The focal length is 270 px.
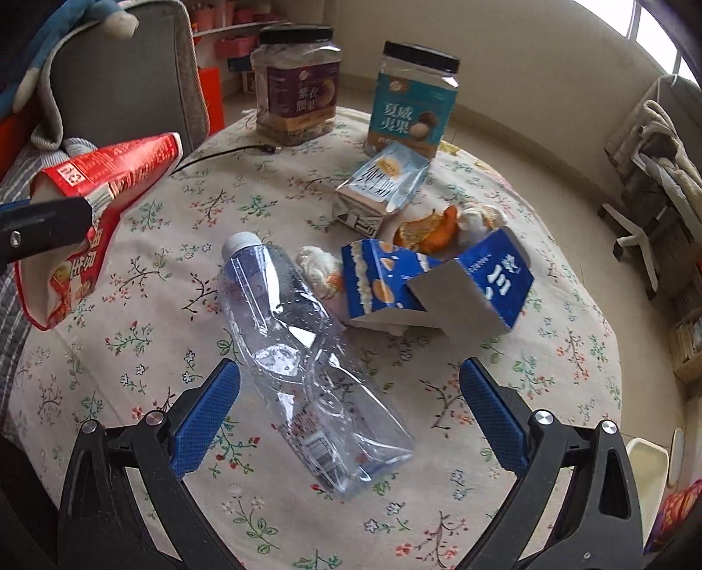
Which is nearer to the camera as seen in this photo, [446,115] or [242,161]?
[446,115]

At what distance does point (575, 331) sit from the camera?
21.3 centimetres

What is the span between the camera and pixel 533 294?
233mm

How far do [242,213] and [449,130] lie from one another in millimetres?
1217

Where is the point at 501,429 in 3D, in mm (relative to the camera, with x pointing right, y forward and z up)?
(48, 69, -46)

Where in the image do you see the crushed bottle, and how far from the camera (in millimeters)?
(307, 347), 146 millimeters

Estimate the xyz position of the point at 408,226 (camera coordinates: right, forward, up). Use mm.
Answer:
(50, 231, 53)

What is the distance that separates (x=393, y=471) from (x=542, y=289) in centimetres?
23.2

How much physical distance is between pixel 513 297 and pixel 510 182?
3.250 ft

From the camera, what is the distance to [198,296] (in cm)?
19.1

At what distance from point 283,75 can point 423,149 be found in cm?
19.3

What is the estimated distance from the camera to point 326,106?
1.002 feet

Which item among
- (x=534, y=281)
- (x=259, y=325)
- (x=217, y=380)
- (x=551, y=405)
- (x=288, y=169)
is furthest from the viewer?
(x=288, y=169)

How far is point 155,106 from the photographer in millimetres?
235

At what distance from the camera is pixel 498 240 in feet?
0.626

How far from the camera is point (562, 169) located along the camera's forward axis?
106.1 centimetres

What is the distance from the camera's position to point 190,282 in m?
0.197

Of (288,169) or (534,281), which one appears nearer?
(534,281)
